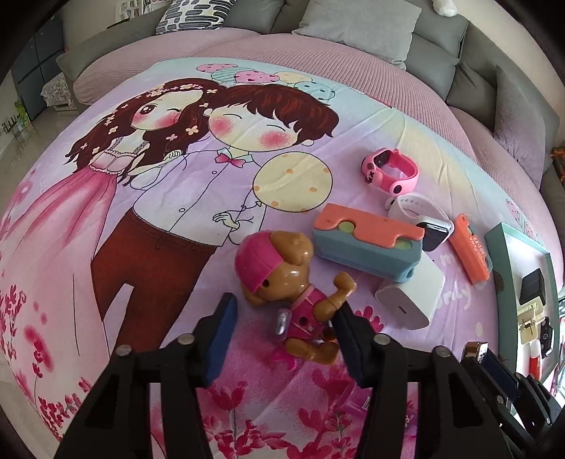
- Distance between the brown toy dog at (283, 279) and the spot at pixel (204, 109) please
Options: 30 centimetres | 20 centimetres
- 20 centimetres
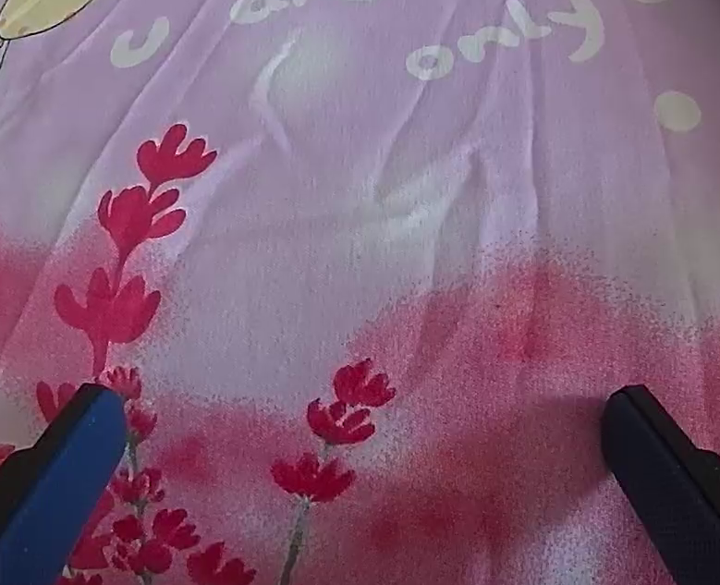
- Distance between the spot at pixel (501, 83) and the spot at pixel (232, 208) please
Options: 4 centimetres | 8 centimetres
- 8 centimetres
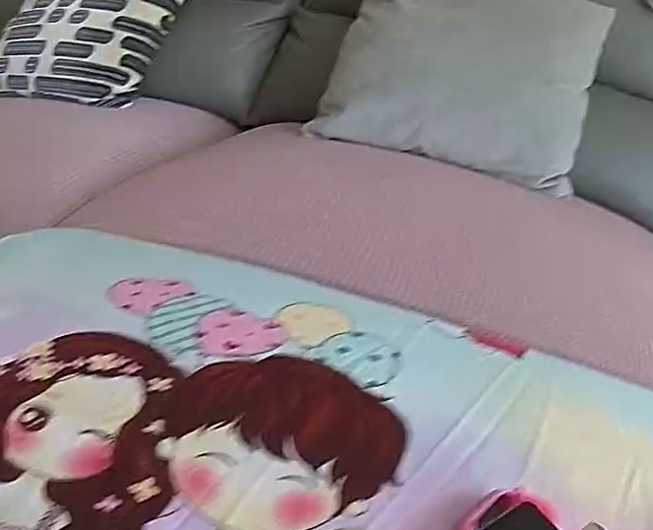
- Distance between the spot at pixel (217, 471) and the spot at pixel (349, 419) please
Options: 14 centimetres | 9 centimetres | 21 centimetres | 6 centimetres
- 9 centimetres
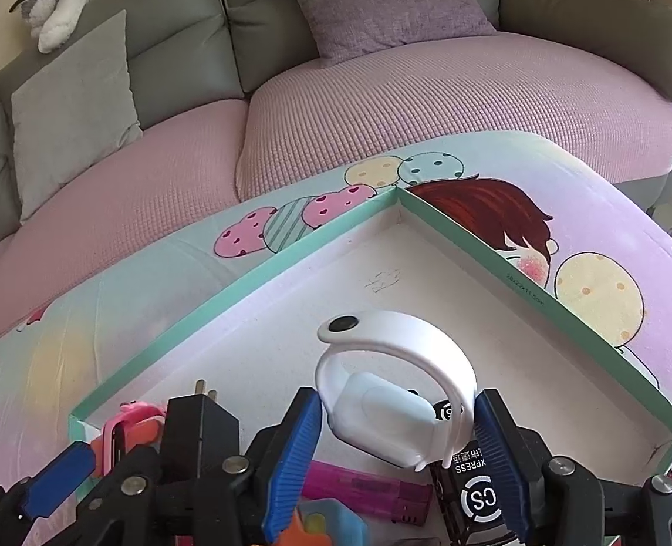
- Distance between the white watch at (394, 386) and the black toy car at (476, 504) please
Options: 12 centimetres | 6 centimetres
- 6 centimetres
